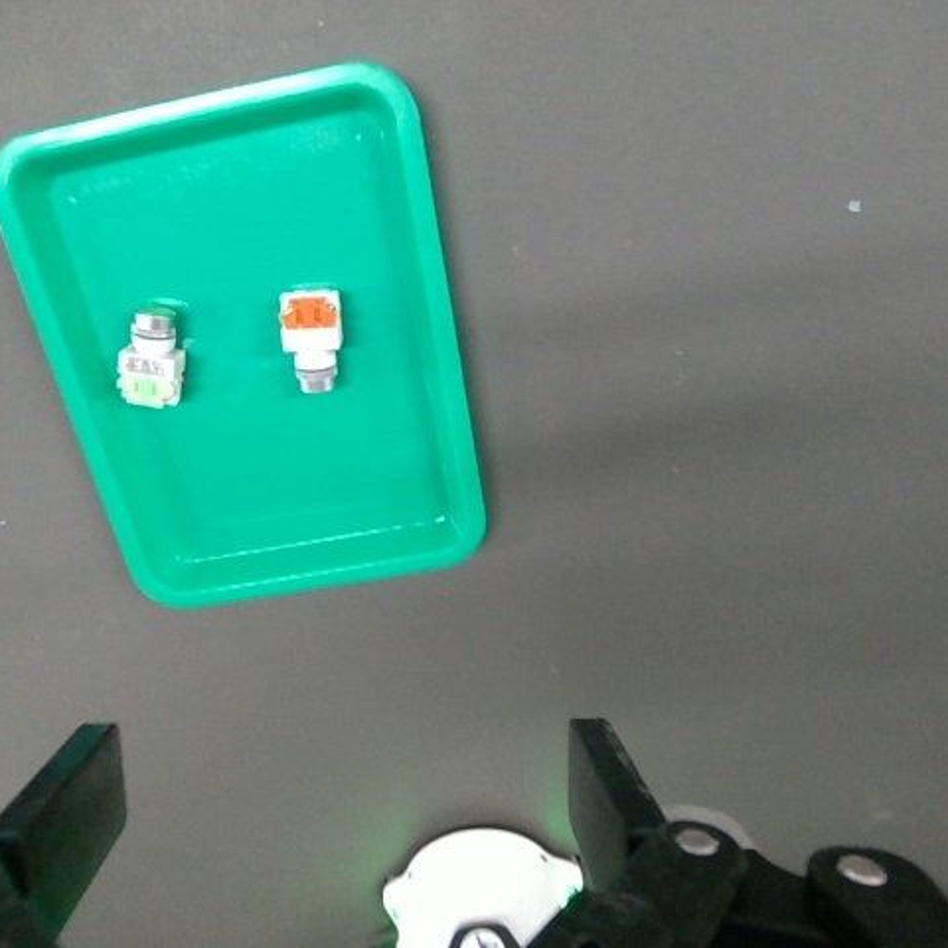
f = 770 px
The sideways and vertical offset from the gripper's axis to the green tray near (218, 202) is 4.1 in left and 8.3 in up.
Moving straight along its axis, the tool tip reaches the level of the green tray after 13.3 in.
